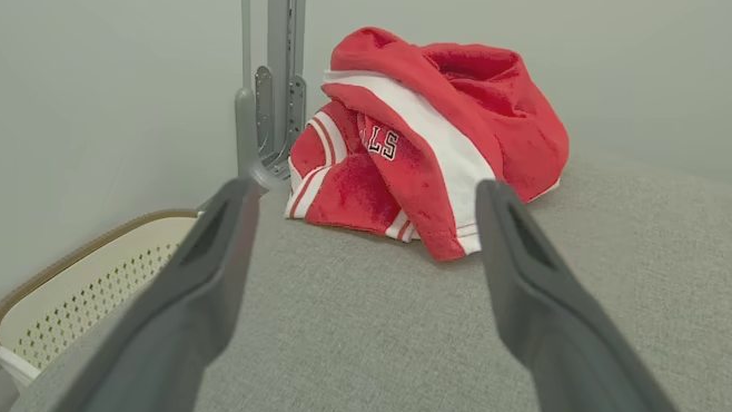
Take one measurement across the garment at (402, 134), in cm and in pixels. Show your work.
Real size ≈ 20.6 cm
Edge pixels: (318, 111), (558, 178)
Size in pixels = √((558 − 318)² + (178 − 111)²) = 249 px
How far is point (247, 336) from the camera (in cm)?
29.2
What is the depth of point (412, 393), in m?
0.26
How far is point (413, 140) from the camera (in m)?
0.35
